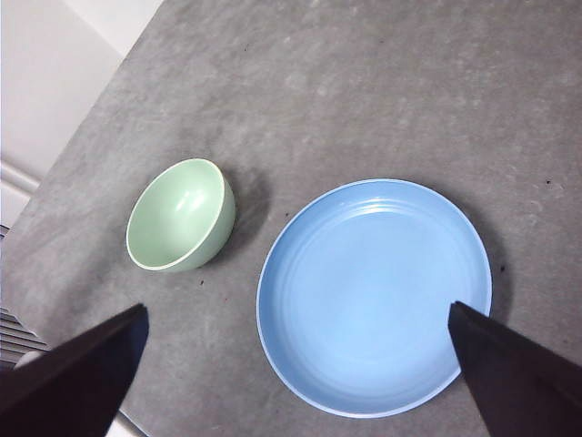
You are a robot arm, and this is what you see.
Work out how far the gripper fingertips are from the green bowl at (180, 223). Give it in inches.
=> 16.4 in.
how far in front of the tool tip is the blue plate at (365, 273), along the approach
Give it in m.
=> 0.220 m.
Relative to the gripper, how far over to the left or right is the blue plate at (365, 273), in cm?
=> Right by 5.9 cm.
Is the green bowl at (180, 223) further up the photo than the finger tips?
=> Yes.
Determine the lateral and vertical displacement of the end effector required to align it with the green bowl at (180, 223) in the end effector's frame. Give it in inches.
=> Left by 5.8 in; down by 4.8 in.
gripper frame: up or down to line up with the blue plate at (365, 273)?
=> Down.
